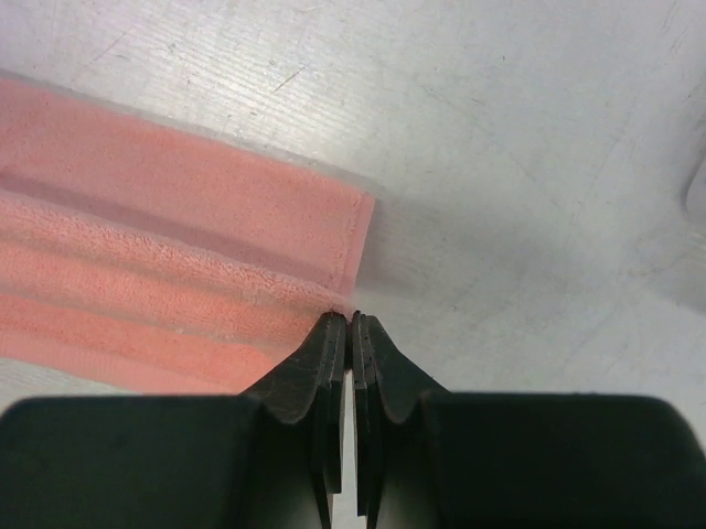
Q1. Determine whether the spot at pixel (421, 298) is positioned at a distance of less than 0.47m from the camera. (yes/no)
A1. yes

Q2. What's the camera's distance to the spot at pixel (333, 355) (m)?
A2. 0.102m, roughly.

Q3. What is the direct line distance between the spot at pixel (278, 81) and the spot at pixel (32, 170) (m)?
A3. Just about 0.126m.

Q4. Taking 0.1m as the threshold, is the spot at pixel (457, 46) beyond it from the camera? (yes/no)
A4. yes

